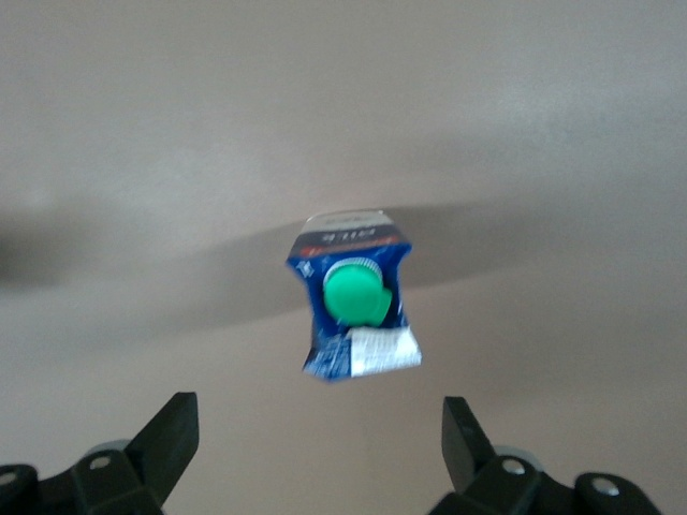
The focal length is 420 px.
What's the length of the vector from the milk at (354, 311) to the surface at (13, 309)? About 396 mm.
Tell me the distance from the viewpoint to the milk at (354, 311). About 215 mm.
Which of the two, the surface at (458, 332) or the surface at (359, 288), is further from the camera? The surface at (458, 332).
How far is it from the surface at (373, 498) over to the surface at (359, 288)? About 369 mm.
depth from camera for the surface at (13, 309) About 416 mm.
